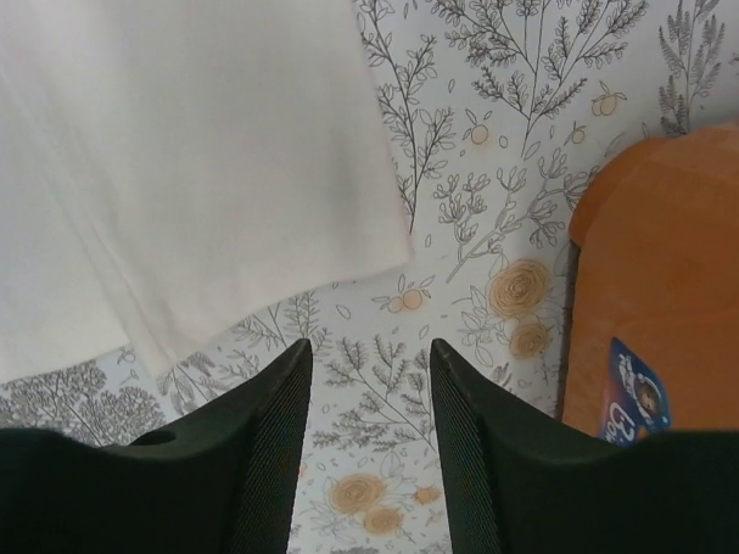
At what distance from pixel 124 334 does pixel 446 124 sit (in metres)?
0.190

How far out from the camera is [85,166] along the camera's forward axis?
0.667ft

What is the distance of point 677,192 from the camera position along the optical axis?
7.80 inches

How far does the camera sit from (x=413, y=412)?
0.308m

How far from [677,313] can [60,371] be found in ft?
0.941

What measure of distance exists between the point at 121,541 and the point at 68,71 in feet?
0.658

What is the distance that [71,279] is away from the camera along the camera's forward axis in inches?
8.80

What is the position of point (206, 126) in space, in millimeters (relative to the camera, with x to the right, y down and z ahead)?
(-70, -65, 206)

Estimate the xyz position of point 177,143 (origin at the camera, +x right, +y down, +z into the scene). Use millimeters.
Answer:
(-83, -58, 207)

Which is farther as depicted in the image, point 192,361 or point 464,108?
point 192,361

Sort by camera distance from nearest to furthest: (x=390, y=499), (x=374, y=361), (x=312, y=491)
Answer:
(x=374, y=361) < (x=312, y=491) < (x=390, y=499)

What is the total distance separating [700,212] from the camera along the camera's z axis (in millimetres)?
183

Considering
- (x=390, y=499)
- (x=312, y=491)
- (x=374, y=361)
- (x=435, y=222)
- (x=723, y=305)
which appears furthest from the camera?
(x=390, y=499)

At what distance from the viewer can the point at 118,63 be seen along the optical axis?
19.0 centimetres

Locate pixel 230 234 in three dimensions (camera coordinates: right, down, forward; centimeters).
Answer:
(-6.6, -2.0, 23.0)

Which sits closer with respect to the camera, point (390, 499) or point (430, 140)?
point (430, 140)

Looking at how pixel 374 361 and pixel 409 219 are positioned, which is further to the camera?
pixel 374 361

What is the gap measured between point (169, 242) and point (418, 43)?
0.145 metres

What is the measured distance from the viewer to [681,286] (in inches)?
7.11

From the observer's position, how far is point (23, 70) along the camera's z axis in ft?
0.604

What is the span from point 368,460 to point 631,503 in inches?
11.91

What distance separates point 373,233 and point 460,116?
0.070 m

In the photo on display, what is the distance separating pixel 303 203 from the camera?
9.10 inches
